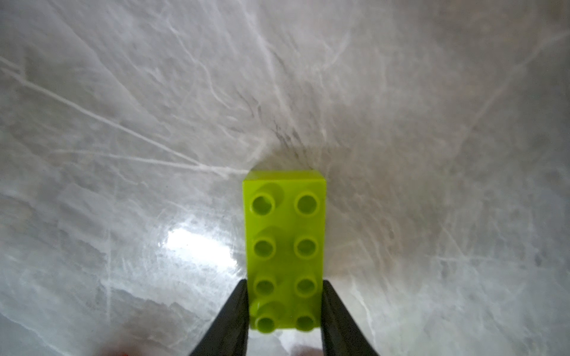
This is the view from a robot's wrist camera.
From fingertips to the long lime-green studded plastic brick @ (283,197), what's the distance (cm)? ~4.8 cm
